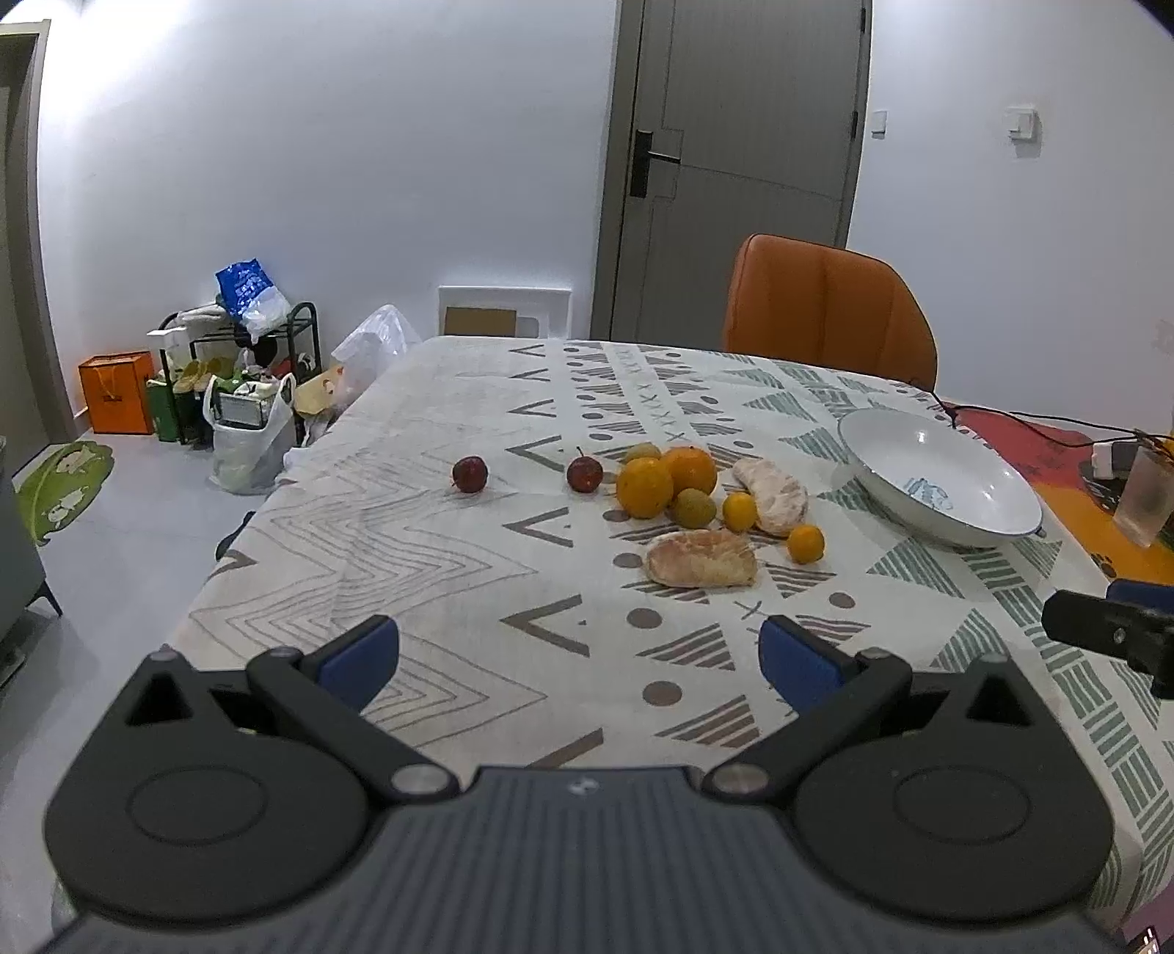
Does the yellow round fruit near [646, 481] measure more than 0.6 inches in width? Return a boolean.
true
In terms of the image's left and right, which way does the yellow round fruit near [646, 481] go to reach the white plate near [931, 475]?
right
